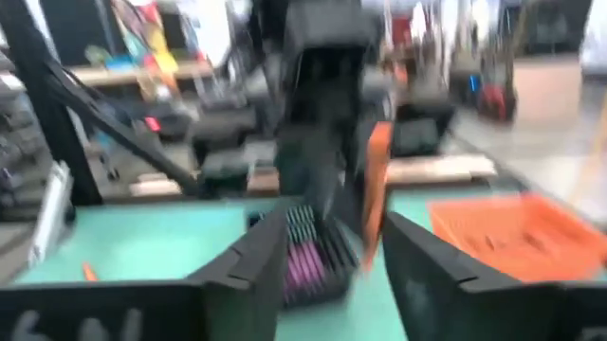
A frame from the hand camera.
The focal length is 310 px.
Which is the more faraway one, the point at (x=157, y=61) or the point at (x=589, y=21)? Between the point at (x=157, y=61) and the point at (x=589, y=21), the more distant from the lens is the point at (x=589, y=21).
Which is the more faraway one, the point at (x=91, y=168) or the point at (x=568, y=91)? Between the point at (x=91, y=168) and the point at (x=568, y=91), the more distant from the lens is the point at (x=568, y=91).
Which is the more faraway one, the point at (x=519, y=154) or the point at (x=484, y=87)? Between the point at (x=519, y=154) and the point at (x=484, y=87), the more distant from the lens is the point at (x=484, y=87).
Let me know the depth of the point at (x=38, y=33). The camera's distance to the point at (x=38, y=33) comes out to 0.42m.
If you stretched a string from the point at (x=568, y=91) straight to the point at (x=38, y=33), how long would it be? The distance separating the point at (x=568, y=91) and the point at (x=38, y=33) is roughly 4.52m.
Measure the point at (x=157, y=61) to the point at (x=519, y=154), straight line. The real-world distance between the point at (x=157, y=61) and the point at (x=519, y=154) is approximately 3.19m.
How far from the point at (x=589, y=21) is the point at (x=484, y=87)? The straight-line distance between the point at (x=484, y=87) and the point at (x=589, y=21) is 1.11m.
